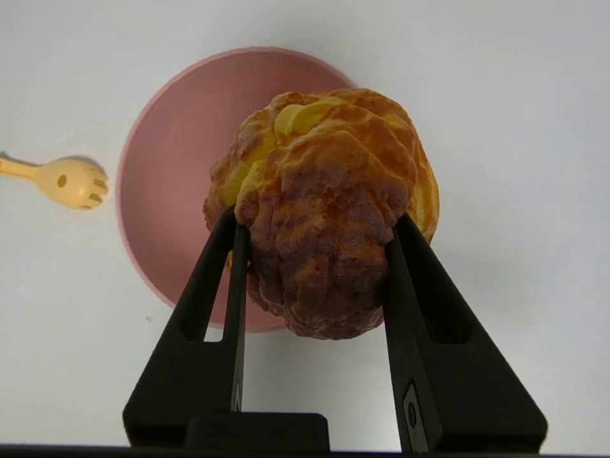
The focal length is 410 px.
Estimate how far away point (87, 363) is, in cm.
30.3
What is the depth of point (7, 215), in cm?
33.3
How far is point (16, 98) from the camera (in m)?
0.345
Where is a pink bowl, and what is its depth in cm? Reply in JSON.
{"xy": [192, 116], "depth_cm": 25.4}
